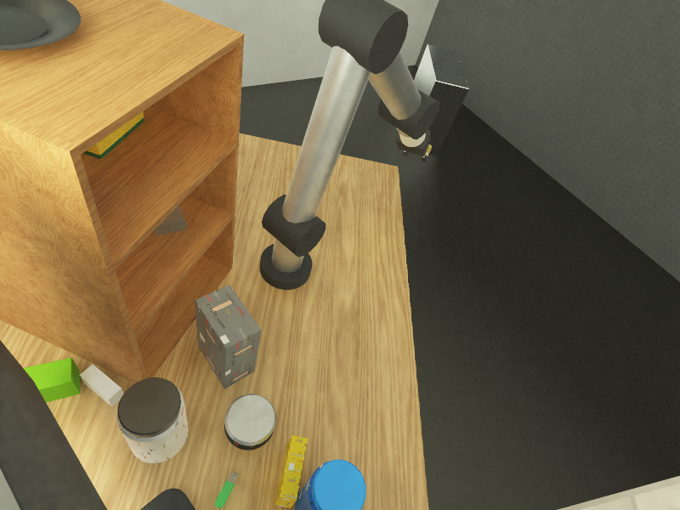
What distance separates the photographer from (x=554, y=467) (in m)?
1.707

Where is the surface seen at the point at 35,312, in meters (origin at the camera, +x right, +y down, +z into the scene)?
(-0.471, 0.089, 0.647)

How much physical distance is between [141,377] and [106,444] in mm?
108

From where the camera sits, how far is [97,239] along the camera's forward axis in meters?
0.428

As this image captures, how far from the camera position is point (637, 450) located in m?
1.838

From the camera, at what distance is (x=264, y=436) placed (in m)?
0.682

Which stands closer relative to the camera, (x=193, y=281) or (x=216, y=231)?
(x=216, y=231)

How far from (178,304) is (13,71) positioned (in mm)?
507

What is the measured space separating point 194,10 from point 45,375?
2.394m

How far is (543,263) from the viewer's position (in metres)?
2.487

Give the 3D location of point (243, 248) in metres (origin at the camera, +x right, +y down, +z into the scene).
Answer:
(-0.221, -0.015, 0.958)

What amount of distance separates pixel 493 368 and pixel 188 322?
1.567 m

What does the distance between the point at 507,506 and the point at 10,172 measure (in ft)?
5.954

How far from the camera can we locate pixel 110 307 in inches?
21.11

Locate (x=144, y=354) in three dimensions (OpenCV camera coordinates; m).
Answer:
(-0.348, 0.178, 0.747)

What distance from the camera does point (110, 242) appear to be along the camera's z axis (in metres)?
0.492

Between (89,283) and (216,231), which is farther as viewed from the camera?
(216,231)

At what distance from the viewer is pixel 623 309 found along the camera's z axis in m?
2.388

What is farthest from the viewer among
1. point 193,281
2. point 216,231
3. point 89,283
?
point 193,281

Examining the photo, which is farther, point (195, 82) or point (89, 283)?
point (195, 82)

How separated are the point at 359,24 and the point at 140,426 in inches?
23.91

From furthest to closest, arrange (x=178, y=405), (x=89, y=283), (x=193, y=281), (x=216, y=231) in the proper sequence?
(x=193, y=281), (x=216, y=231), (x=178, y=405), (x=89, y=283)

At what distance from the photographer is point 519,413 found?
1825 millimetres
